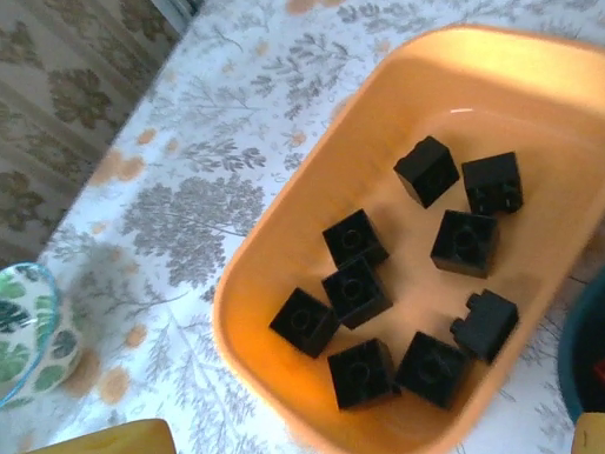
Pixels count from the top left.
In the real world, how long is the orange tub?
246 mm
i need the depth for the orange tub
270 mm
